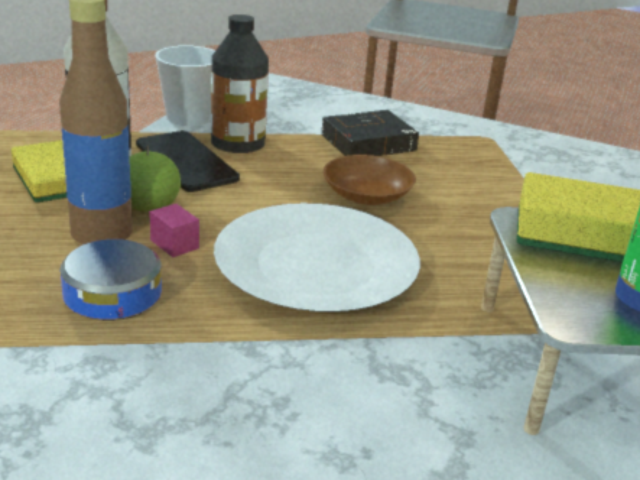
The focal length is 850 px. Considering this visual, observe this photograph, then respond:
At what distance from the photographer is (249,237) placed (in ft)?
2.724

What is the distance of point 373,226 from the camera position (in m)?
0.862

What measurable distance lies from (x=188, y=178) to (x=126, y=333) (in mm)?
278

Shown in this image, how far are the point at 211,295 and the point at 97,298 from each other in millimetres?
106

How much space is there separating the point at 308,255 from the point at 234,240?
7.3 centimetres

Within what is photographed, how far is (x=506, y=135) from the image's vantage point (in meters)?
1.140

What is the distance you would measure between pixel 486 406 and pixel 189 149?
50.7 cm

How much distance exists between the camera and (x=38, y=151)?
0.933 metres

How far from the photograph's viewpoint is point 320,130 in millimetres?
1107

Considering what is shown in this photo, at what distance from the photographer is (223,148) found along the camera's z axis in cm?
102.5

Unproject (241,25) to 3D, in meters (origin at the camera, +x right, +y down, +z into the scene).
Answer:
(-0.089, -0.245, 0.965)

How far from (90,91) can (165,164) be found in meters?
0.134

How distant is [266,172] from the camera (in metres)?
0.984

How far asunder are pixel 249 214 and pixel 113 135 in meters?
0.163

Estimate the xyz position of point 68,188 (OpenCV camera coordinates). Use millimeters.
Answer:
(-238, -49, 798)

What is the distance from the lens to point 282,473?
58.1 centimetres

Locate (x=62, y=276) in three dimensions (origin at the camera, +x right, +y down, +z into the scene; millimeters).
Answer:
(-217, 31, 711)

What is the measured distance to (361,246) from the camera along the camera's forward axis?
0.843 metres
